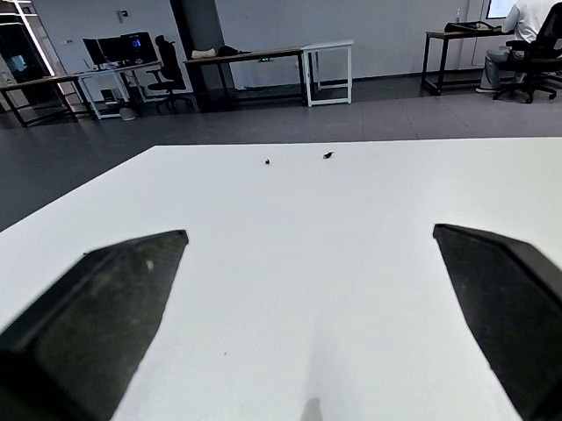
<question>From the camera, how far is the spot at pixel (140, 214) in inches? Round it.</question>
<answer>~15 inches.</answer>
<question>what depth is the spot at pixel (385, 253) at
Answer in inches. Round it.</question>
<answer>~10 inches.</answer>
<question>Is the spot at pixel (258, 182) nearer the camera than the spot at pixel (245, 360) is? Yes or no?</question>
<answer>No.</answer>
